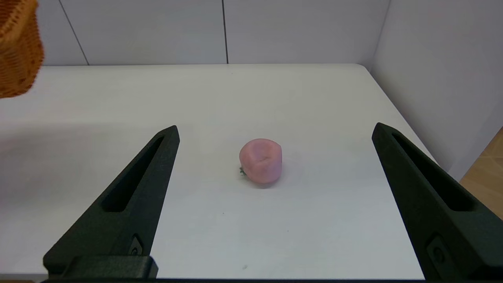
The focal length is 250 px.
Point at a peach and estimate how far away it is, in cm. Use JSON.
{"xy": [260, 160], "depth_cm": 34.5}
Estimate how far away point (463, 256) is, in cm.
6.9
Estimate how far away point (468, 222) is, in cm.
7.2
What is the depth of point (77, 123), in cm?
51.3
